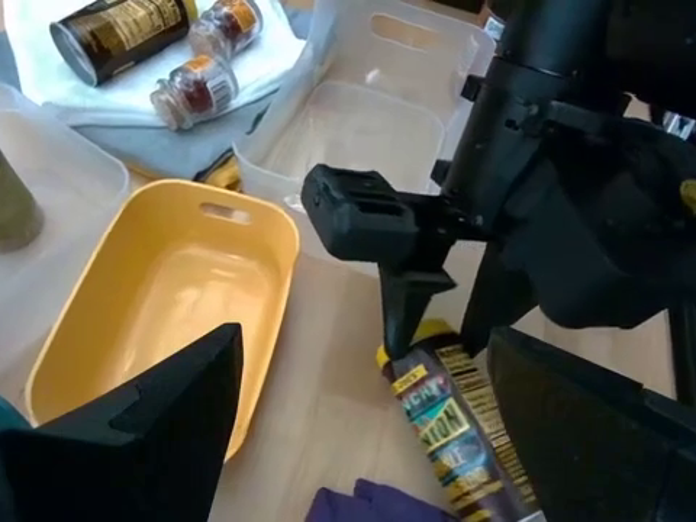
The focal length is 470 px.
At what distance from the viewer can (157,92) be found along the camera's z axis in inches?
13.06

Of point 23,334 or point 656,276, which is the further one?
point 23,334

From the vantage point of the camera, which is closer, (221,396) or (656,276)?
(221,396)

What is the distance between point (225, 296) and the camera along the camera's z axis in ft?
0.987

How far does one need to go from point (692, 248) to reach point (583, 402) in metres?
0.144

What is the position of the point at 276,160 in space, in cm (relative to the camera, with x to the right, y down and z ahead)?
(-5.7, -7.9, 36.6)

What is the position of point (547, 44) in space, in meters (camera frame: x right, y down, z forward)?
(0.076, -0.084, 0.187)

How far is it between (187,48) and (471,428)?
0.364 meters

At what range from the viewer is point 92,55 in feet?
1.094

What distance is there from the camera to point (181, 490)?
70 millimetres

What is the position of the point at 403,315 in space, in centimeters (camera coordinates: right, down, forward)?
(2.9, 2.9, 25.1)

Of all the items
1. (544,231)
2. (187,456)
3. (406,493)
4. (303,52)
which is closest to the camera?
(187,456)

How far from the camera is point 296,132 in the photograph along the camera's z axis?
38.4cm

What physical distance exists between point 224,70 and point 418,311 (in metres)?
0.236

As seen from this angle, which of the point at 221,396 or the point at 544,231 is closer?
the point at 221,396

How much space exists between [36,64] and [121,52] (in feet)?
0.227

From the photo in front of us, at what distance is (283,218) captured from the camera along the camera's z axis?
27.2 cm

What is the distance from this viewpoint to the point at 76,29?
328 millimetres

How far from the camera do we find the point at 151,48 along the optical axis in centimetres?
37.0

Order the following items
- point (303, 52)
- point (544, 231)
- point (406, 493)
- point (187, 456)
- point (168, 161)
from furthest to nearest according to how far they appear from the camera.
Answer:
1. point (303, 52)
2. point (168, 161)
3. point (406, 493)
4. point (544, 231)
5. point (187, 456)

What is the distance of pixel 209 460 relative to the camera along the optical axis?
8.2cm

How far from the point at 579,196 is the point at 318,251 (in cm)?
18.5

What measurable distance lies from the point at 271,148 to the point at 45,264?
182 mm
